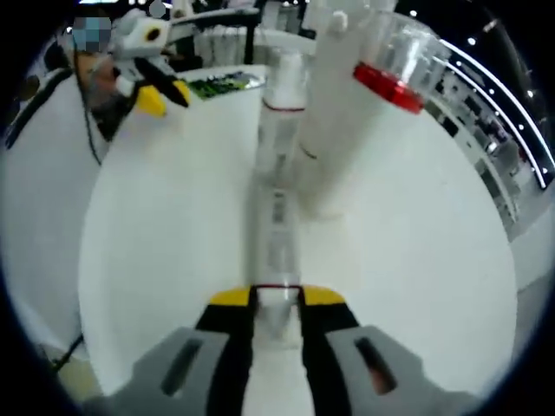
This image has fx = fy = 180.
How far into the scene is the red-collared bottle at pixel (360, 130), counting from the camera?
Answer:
~86 mm
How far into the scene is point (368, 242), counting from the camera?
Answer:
~161 mm
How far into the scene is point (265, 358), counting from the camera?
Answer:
~97 mm
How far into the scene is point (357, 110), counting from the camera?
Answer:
~82 mm
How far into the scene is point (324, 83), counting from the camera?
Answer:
~109 mm
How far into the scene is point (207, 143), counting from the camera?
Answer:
~198 mm
